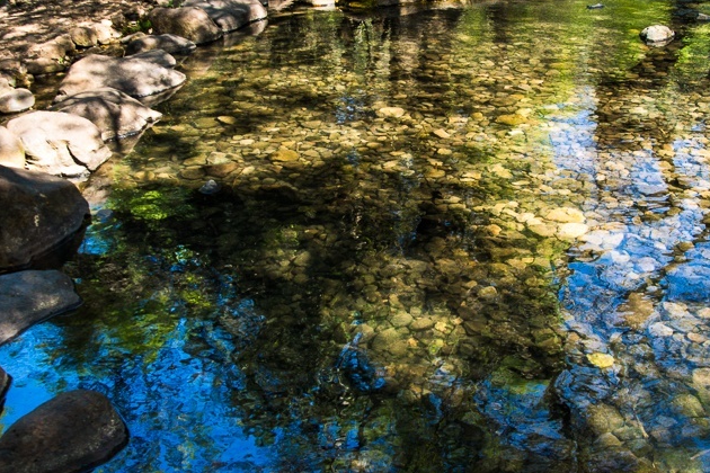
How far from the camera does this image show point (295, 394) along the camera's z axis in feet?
11.6

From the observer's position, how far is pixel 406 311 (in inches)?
159

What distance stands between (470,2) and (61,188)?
768 centimetres

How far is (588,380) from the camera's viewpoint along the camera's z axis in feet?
11.4

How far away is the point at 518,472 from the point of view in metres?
3.03

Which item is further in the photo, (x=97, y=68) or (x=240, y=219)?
(x=97, y=68)

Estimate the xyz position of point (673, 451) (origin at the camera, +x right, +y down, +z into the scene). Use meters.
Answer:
(1.30, 0.88, 3.05)

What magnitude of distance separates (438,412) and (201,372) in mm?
1161

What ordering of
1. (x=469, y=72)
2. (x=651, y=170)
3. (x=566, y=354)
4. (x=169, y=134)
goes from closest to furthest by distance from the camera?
(x=566, y=354) → (x=651, y=170) → (x=169, y=134) → (x=469, y=72)

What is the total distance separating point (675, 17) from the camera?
9.73 metres

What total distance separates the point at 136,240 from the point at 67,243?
1.36ft

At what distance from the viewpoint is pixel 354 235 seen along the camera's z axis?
4.83m

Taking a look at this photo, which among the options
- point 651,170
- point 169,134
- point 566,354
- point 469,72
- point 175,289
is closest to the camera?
point 566,354

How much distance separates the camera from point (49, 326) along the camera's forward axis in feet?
13.6

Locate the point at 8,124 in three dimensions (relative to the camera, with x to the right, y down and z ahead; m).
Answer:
(-2.55, -0.84, 5.93)

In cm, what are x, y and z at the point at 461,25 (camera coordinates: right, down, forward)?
(139, -275, 981)

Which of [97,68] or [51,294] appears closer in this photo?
[51,294]

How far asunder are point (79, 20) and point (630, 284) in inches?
315

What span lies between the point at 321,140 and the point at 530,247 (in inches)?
93.0

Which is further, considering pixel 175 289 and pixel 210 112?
pixel 210 112

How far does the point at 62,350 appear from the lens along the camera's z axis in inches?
156

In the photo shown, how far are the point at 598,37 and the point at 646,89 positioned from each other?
6.64ft

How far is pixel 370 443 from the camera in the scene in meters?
3.23
